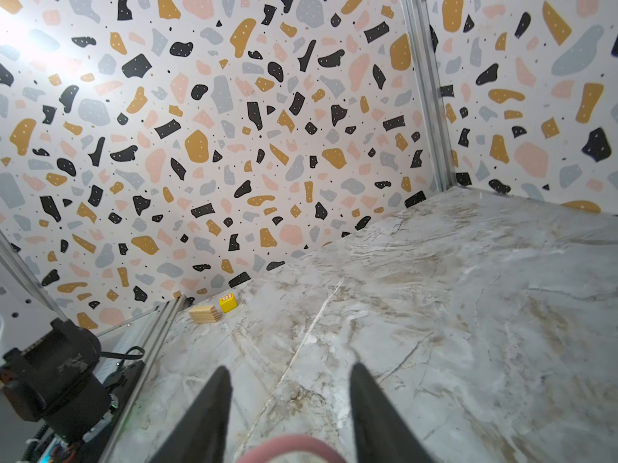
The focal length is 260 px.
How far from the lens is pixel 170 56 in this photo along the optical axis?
52.2 centimetres

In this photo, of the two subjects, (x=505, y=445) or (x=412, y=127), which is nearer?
(x=505, y=445)

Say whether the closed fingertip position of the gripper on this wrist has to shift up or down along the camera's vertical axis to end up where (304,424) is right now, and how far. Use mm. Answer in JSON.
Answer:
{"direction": "down", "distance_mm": 132}

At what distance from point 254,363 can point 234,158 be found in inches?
16.52

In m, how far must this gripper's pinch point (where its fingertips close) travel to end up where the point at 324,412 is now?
0.21

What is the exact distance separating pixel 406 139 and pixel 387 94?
0.363 ft

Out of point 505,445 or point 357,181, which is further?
point 357,181

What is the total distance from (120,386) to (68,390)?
99 millimetres

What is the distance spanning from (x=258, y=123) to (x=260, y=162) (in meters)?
0.08

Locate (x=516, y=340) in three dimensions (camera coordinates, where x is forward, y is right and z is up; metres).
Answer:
(0.270, 0.200, -0.099)

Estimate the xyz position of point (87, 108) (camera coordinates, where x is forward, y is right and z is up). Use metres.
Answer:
(0.513, -0.469, 0.244)

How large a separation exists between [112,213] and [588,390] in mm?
775

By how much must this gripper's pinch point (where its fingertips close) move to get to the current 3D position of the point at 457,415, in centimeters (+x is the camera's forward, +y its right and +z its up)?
(13.6, 13.2, -9.6)

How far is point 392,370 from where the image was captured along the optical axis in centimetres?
28.4

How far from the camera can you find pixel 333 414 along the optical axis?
0.26m

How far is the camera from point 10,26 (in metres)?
0.46

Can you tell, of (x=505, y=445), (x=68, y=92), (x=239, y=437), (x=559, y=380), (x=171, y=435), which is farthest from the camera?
(x=68, y=92)

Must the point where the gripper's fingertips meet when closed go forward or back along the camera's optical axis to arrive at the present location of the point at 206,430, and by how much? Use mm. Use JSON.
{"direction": "back", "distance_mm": 29}

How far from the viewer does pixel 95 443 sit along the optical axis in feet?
1.04

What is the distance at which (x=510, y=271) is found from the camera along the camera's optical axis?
0.35 metres

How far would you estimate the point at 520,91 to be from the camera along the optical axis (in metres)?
0.45

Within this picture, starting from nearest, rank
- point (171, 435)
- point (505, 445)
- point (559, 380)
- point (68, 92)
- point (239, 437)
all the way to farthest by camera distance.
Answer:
point (171, 435)
point (505, 445)
point (559, 380)
point (239, 437)
point (68, 92)

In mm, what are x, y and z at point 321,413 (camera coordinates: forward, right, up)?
(267, 11, -173)

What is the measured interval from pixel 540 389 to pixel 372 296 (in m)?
0.20

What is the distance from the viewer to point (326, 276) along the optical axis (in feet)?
1.60

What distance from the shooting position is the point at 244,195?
0.62 m

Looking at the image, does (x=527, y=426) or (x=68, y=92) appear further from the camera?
(x=68, y=92)
